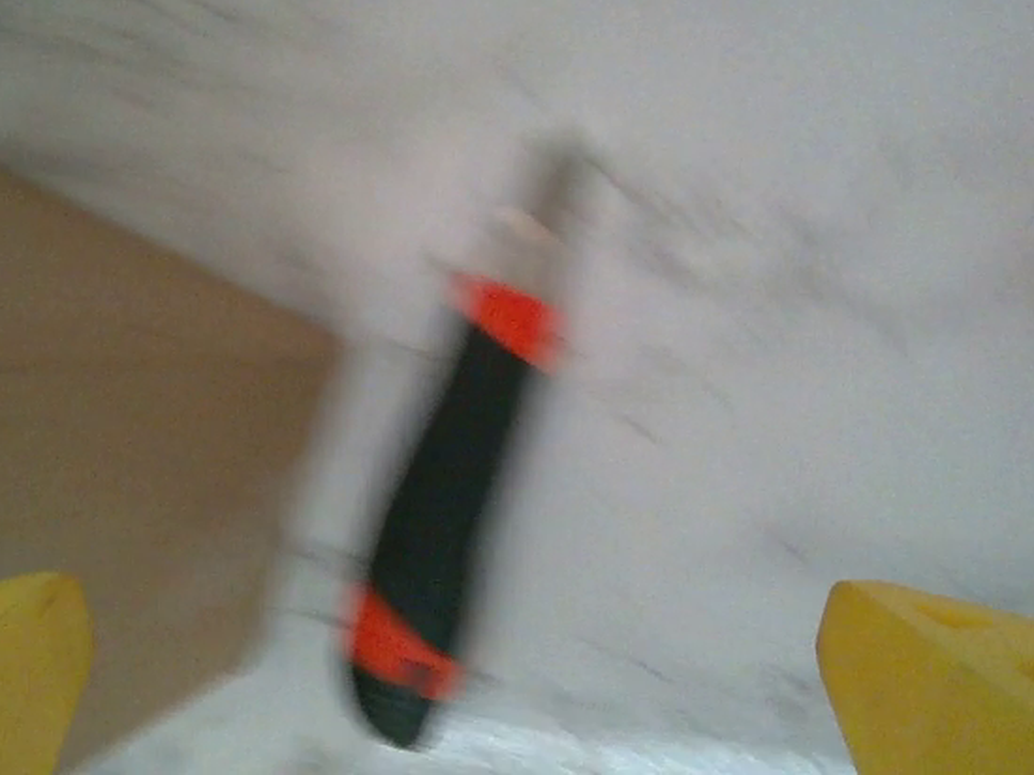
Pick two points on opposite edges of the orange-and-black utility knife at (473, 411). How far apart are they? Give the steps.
Real size ≈ 18.9 cm
Edges: (378, 732), (553, 146)
Size in pixels = √((553 - 378)² + (732 - 146)²) = 612 px
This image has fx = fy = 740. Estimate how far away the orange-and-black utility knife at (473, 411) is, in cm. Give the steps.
Distance = focal length · real size / size in pixels = 740 · 18.9 / 612 = 22.9 cm
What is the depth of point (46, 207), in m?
0.27
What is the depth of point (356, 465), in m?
0.25
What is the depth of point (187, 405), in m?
0.19
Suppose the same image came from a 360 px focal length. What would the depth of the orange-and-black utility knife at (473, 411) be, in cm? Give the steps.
Distance = focal length · real size / size in pixels = 360 · 18.9 / 612 = 11.1 cm
